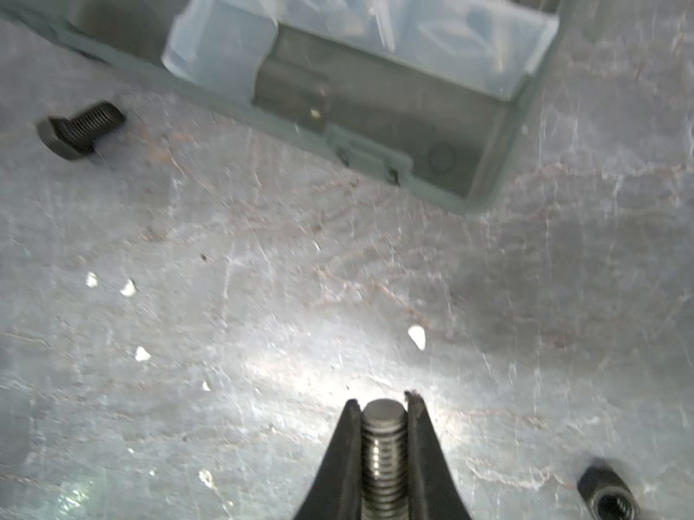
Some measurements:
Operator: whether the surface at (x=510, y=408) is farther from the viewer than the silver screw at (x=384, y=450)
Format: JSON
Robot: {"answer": true}
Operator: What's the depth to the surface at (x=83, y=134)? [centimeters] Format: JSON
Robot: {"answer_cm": 20.5}
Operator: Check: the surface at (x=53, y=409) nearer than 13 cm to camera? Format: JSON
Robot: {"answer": false}
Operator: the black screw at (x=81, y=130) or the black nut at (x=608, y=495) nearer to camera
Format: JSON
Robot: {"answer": "black nut"}
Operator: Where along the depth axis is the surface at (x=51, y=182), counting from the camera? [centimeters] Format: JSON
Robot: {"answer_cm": 23.2}
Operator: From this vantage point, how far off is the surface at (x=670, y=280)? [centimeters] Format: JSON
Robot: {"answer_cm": 12.6}
